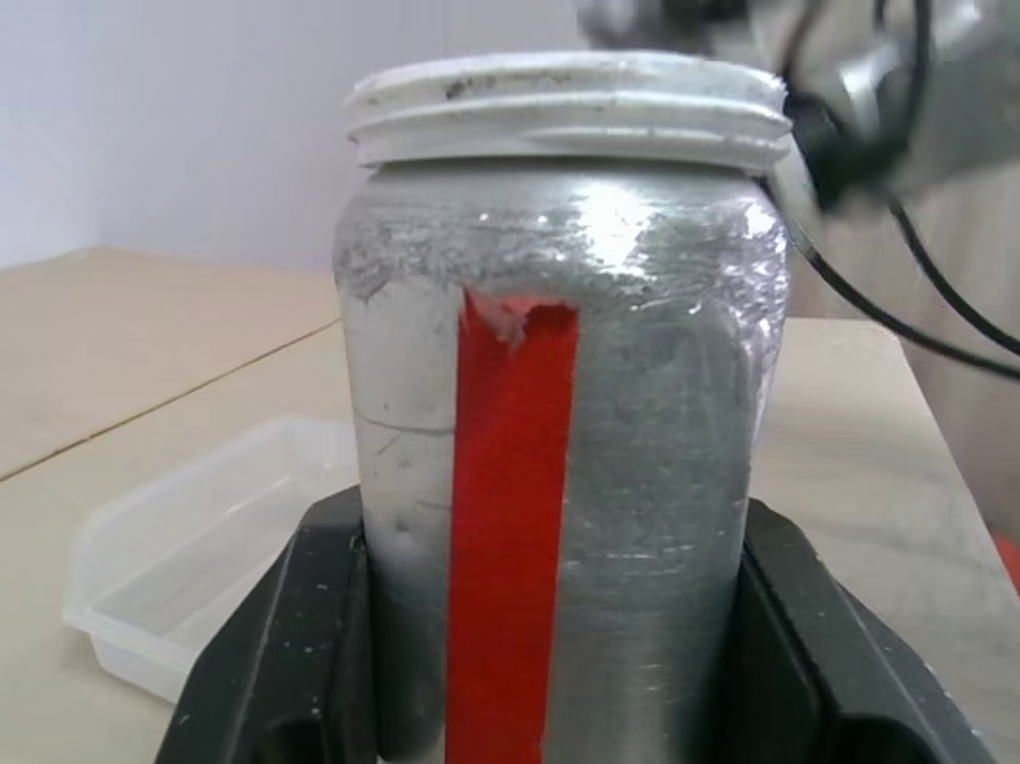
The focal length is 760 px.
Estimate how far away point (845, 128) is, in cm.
25.5
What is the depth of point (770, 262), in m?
0.065
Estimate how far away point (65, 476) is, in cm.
31.4
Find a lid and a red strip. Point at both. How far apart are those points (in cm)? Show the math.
Lid: at (558, 104), depth ≈ 5.8 cm
Red strip: at (516, 363), depth ≈ 5.9 cm
Gap across the image ≈ 2.0 cm
Depth gap = 5.9 - 5.8 = 0.1 cm
Straight-line distance = √(gap across the image² + depth gap²) = √(2.0² + 0.1²) = 2.0 cm
